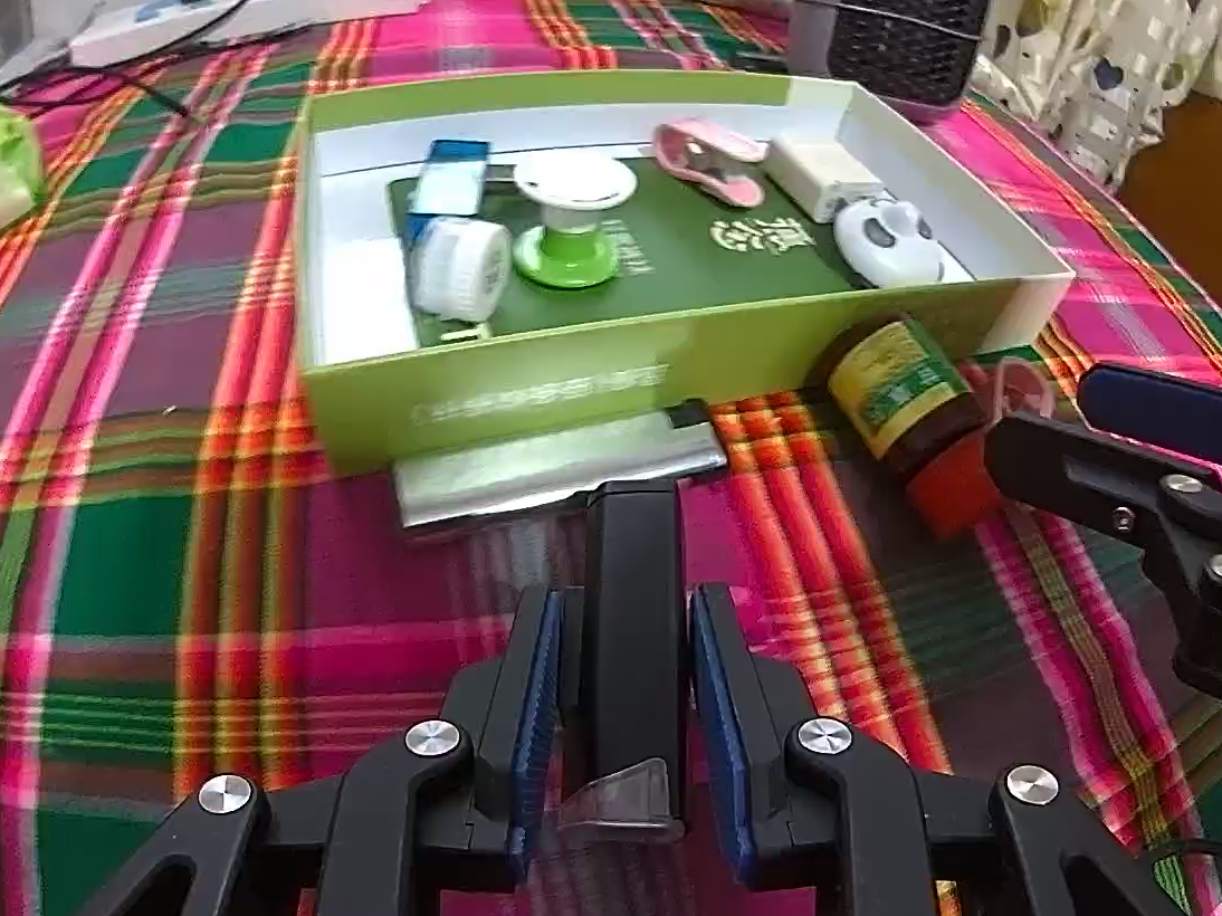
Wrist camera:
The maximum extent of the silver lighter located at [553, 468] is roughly 0.07 metres.
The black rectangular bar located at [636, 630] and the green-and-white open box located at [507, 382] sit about 0.06 metres from each other.
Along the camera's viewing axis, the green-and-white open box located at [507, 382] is 0.15 metres out.
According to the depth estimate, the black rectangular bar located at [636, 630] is 0.11 metres from the camera.
